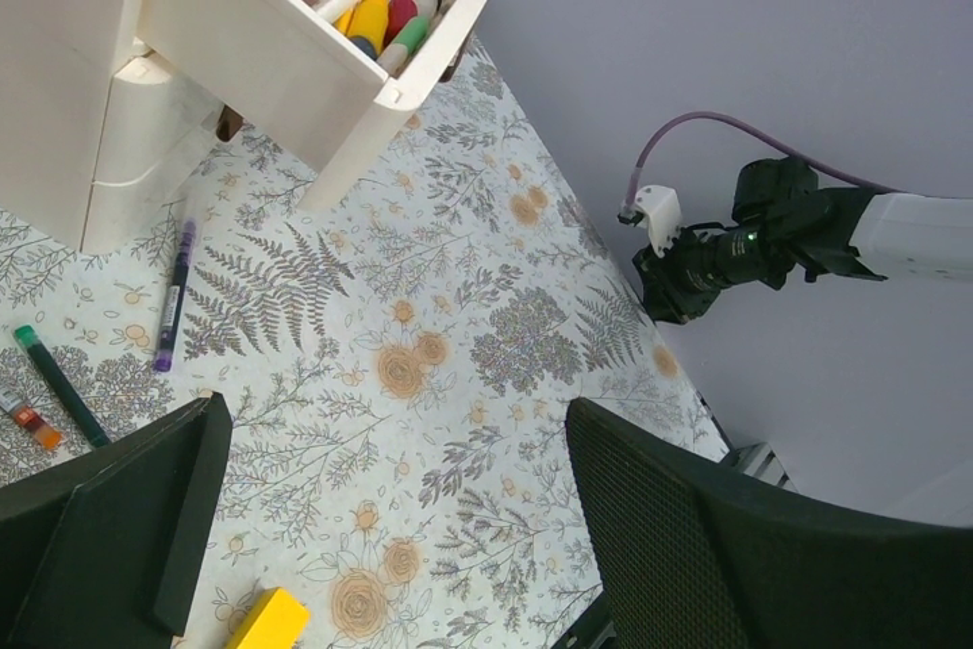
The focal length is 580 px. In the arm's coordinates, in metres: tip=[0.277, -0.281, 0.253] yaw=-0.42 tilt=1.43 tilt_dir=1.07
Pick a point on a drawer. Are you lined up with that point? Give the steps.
Drawer: pixel (254, 47)
Where the gripper would land if lowered straight down: (177, 547)
Offset right in the image ≈ -0.046 m (measured in the arm's xy plane; from this camera angle, the point appears right of the landing spot)
Offset up in the image ≈ 0.165 m
Image right, in the arm's axes = (cos(yaw), sin(yaw)) = (cos(-0.42), sin(-0.42)) = (0.913, -0.408)
Image up, in the arm's axes = (-sin(yaw), cos(yaw)) = (0.408, 0.913)
Move = offset right × image right + offset up × image up = -0.046 × (0.913, -0.408) + 0.165 × (0.408, 0.913) = (0.025, 0.169) m
Goal = tip + move = (0.277, -0.281) + (0.025, 0.169) = (0.302, -0.112) m
Length of the move = √(0.025² + 0.169²) = 0.171 m
Lined up (within 0.02 m)? 0.171 ≥ 0.02, so no
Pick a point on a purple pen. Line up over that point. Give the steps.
Purple pen: pixel (175, 296)
Where the gripper would land if lowered straight down: (177, 547)
Offset right in the image ≈ -0.034 m
Offset up in the image ≈ 0.151 m
Image right, in the arm's axes = (cos(yaw), sin(yaw)) = (cos(-0.42), sin(-0.42)) = (0.913, -0.408)
Image up, in the arm's axes = (-sin(yaw), cos(yaw)) = (0.408, 0.913)
Move = offset right × image right + offset up × image up = -0.034 × (0.913, -0.408) + 0.151 × (0.408, 0.913) = (0.031, 0.152) m
Goal = tip + move = (0.277, -0.281) + (0.031, 0.152) = (0.308, -0.129) m
Length of the move = √(0.031² + 0.152²) = 0.155 m
Lined up before the move (within 0.02 m)? 0.155 ≥ 0.02, so no
